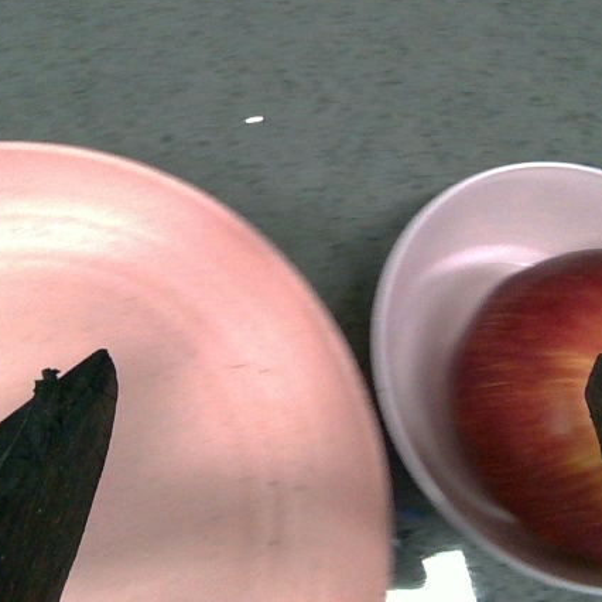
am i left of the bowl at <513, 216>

Yes

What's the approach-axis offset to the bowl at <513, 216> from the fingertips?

Approx. 9.9 centimeters

